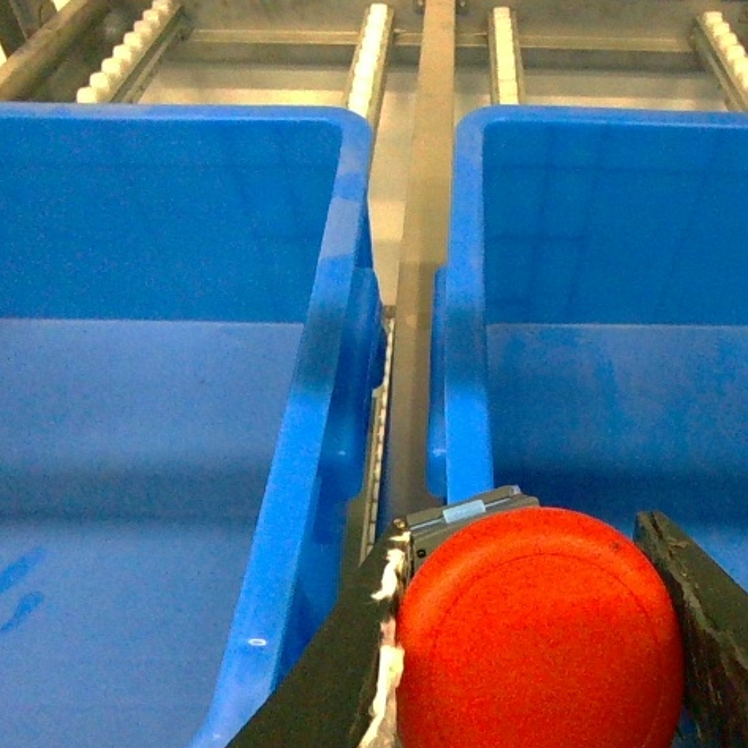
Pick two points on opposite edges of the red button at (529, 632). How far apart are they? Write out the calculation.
True size: about 3.5 cm
Endpoints: (397, 632), (679, 632)
Size in the image = 679 - 397 = 282 px
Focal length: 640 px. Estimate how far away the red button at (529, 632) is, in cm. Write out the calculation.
Depth = focal length * true size / size in the image = 640 * 3.5 / 282 = 7.9 cm
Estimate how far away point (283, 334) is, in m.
0.444
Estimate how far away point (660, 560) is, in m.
0.091
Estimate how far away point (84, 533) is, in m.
0.362
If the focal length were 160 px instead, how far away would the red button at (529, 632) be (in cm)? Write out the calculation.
Depth = focal length * true size / size in the image = 160 * 3.5 / 282 = 2.0 cm
